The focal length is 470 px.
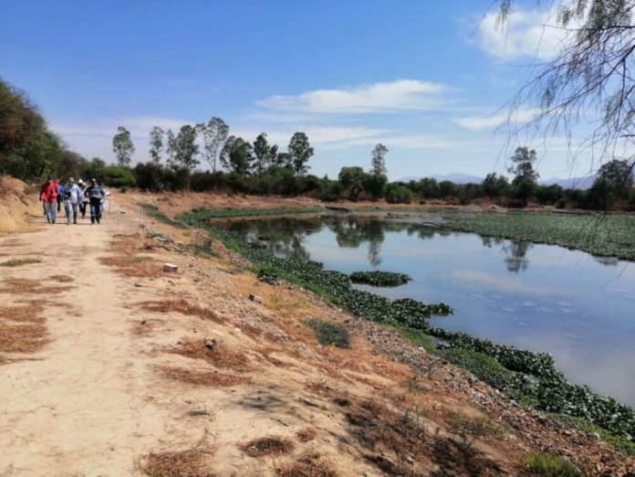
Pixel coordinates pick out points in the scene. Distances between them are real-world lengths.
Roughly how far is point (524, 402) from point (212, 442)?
8378 millimetres

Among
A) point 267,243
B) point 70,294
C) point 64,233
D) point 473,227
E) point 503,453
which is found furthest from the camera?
point 473,227

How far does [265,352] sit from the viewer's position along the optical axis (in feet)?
29.0

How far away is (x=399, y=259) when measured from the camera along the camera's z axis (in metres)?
32.2

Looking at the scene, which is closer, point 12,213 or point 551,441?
point 551,441

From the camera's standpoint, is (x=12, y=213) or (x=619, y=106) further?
(x=12, y=213)

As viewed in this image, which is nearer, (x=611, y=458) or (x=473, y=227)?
(x=611, y=458)

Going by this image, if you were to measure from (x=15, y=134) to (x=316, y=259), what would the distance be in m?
17.7

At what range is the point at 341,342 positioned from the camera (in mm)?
12203

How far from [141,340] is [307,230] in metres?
41.4

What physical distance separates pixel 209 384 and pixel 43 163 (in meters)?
34.1

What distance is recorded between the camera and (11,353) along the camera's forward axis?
6523 mm

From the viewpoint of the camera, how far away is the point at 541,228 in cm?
5631

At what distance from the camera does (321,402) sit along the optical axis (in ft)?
21.4

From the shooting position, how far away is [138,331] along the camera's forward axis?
8.09 meters

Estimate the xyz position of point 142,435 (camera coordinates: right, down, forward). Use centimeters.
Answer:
(-180, 202, 482)

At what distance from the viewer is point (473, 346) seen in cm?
1446

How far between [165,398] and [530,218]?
7781cm

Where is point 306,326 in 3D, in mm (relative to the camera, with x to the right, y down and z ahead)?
(-311, 2403, 12797)

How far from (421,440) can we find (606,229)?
3.78m

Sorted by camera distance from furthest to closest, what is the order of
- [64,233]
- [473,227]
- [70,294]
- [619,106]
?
[473,227] → [64,233] → [70,294] → [619,106]

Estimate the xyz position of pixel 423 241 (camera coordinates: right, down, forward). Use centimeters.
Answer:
(981, 29, 4328)

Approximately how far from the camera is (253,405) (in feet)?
19.2
